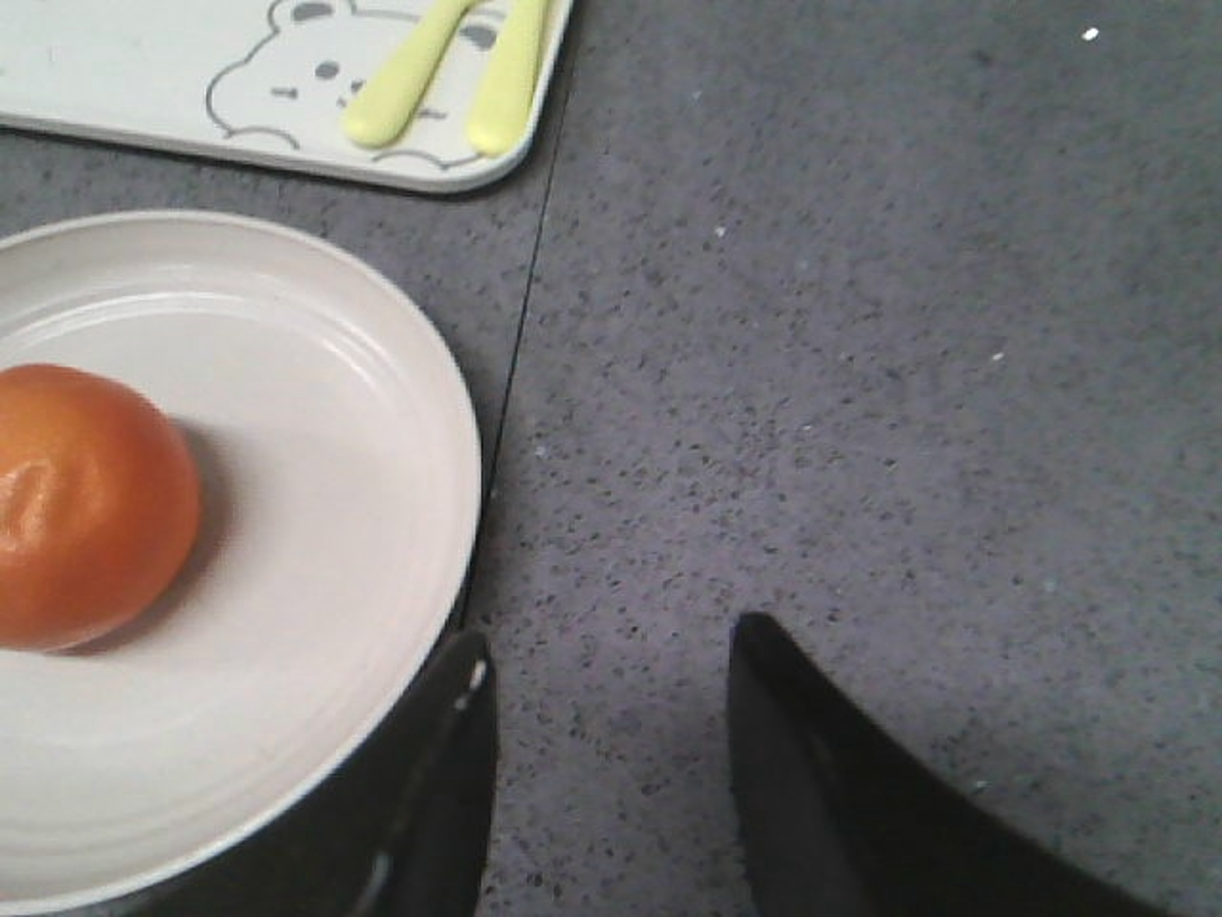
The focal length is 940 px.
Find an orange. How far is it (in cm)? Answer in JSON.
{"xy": [100, 478], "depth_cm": 22.0}
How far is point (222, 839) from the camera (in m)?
0.209
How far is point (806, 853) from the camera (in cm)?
7.9
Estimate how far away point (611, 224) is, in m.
0.336
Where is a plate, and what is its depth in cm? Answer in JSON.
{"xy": [163, 740], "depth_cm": 24.0}
